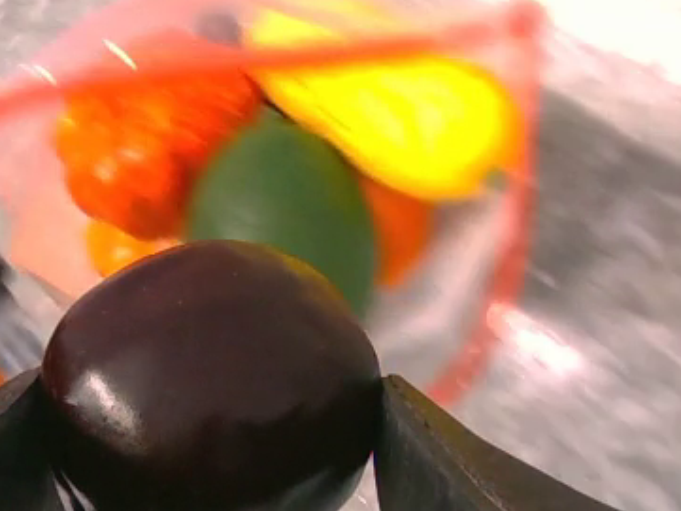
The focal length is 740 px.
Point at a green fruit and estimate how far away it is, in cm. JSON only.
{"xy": [280, 191], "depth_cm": 22.7}
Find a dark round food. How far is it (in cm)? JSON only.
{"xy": [212, 379], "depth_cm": 12.0}
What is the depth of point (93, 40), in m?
0.48
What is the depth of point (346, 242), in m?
0.23
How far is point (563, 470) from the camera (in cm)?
31.4
